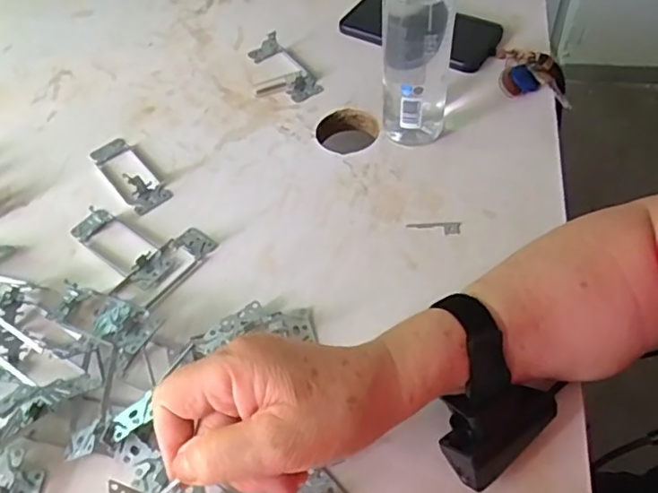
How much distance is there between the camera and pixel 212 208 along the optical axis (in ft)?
1.645

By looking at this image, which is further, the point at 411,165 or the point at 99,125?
the point at 99,125

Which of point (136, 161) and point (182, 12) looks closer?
point (136, 161)

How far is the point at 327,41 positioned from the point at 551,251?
0.375 meters

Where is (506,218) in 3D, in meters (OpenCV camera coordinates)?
(0.147, -0.023, 0.471)

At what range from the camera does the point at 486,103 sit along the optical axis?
53.6cm

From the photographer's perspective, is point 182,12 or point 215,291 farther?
point 182,12

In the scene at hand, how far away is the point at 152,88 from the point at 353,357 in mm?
433

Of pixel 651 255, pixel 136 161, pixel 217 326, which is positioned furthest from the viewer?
pixel 136 161

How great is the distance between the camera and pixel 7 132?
58.4 centimetres

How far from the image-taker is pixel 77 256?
1.586ft

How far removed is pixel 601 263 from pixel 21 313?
0.424 metres

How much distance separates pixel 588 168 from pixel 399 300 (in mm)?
1222

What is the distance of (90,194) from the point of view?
1.708ft

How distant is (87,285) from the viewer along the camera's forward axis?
1.538 ft

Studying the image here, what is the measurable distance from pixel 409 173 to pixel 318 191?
0.263 ft

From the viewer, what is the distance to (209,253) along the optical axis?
1.549 feet

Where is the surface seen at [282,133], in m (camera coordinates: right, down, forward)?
(-0.044, -0.109, 0.546)

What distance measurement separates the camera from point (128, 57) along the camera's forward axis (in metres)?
0.641

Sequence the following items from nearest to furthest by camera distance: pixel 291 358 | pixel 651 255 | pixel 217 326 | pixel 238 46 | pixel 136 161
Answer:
pixel 291 358 → pixel 651 255 → pixel 217 326 → pixel 136 161 → pixel 238 46

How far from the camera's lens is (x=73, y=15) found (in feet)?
2.294

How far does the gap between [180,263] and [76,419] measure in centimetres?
14.1

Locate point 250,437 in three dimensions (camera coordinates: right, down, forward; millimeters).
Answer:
(-37, 89, 266)
